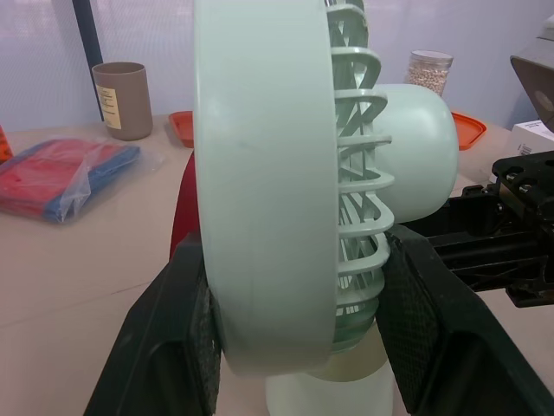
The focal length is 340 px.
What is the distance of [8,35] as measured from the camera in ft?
1.753

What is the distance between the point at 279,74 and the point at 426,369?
6.1 centimetres

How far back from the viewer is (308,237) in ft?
0.200

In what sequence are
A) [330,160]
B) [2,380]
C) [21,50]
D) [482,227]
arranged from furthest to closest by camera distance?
1. [21,50]
2. [2,380]
3. [482,227]
4. [330,160]

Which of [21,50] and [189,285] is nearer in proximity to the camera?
[189,285]

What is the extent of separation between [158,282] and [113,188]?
0.380m

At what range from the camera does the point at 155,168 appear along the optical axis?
1.470 feet

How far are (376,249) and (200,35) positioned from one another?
57mm

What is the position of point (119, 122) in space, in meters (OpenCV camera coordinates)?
(-0.224, -0.119, 0.476)

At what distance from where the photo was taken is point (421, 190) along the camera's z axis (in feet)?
0.389

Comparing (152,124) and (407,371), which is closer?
(407,371)

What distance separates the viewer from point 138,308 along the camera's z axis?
63 mm

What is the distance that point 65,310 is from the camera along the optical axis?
0.259 meters

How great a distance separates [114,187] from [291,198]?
1.315 feet

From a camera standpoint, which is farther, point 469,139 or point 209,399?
point 469,139

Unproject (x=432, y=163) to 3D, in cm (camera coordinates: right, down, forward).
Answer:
(5.2, -1.5, 11.5)

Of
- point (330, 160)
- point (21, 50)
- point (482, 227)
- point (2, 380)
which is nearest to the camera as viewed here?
point (330, 160)

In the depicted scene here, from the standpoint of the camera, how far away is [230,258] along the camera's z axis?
0.062 metres

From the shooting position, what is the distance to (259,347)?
0.070 meters

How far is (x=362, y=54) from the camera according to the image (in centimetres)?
7.1

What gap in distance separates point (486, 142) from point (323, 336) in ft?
2.076

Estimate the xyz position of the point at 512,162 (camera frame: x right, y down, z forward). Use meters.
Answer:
(0.098, -0.019, 0.141)

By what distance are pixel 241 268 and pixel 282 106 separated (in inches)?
1.18
